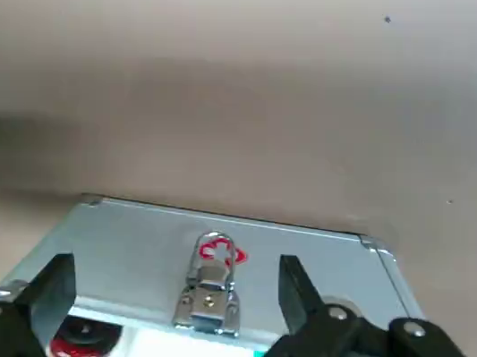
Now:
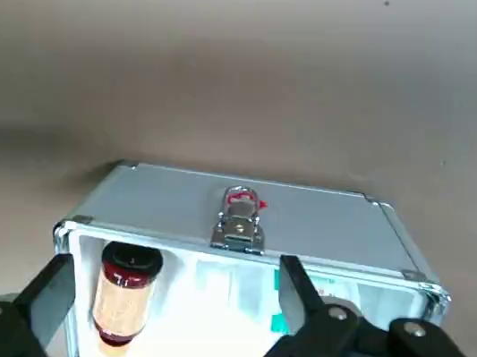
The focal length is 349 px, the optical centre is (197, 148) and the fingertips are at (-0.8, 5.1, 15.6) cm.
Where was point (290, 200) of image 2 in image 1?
[273, 248]
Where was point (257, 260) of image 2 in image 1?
[230, 344]
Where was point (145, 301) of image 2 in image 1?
out of view
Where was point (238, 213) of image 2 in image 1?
[209, 277]
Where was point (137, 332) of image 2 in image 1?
out of view
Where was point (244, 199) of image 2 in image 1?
[220, 249]
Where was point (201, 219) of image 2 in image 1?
[166, 279]
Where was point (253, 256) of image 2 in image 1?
[225, 339]
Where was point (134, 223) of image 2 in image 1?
[87, 289]
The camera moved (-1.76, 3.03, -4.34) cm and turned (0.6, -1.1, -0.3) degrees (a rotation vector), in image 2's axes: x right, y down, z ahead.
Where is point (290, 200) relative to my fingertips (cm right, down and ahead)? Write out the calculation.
In image 1: (273, 248)
Lens distortion: small
With the camera's turn undone = (273, 248) rotated by (-0.6, 1.1, 0.3) degrees = (280, 253)
Shift in y = 253 - 200 = 53 px
Pixels from centre = 253 - 148 = 105 px
Depth = (focal length * move down - pixels from centre * move ahead) / shift = (349 * 3.03 - 105 * (-4.34)) / 53 = (1057.47 - (-455.7)) / 53 = 1513.17 / 53 = 28.6 cm
Right of the camera = (x - centre x) * depth / focal length = (290 - 197) * 28.6 / 349 = 7.6 cm
Down from the camera = (y - centre y) * depth / focal length = (200 - 148) * 28.6 / 349 = 4.3 cm
Offset = (right, down, depth) - fingertips = (7.6, 4.3, 28.6) - (-0.8, 5.1, 15.6) = (8.4, -0.8, 13.0) cm
Is that point where the fingertips would close? no
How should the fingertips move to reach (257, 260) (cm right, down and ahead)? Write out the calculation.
In image 1: (230, 344)
Lens distortion: small
With the camera's turn undone = (230, 344) rotated by (-0.6, 1.1, 0.3) degrees = (236, 349)
Shift in y = 349 - 260 = 89 px
Pixels from centre = 349 - 148 = 201 px
Depth = (focal length * move down - pixels from centre * move ahead) / shift = (349 * 3.03 - 201 * (-4.34)) / 89 = (1057.47 - (-872.34)) / 89 = 1929.81 / 89 = 21.7 cm
Right of the camera = (x - centre x) * depth / focal length = (257 - 197) * 21.7 / 349 = 3.7 cm
Down from the camera = (y - centre y) * depth / focal length = (260 - 148) * 21.7 / 349 = 7.0 cm
Offset = (right, down, depth) - fingertips = (3.7, 7.0, 21.7) - (-0.8, 5.1, 15.6) = (4.5, 1.9, 6.1) cm
Is that point where the fingertips would close? no
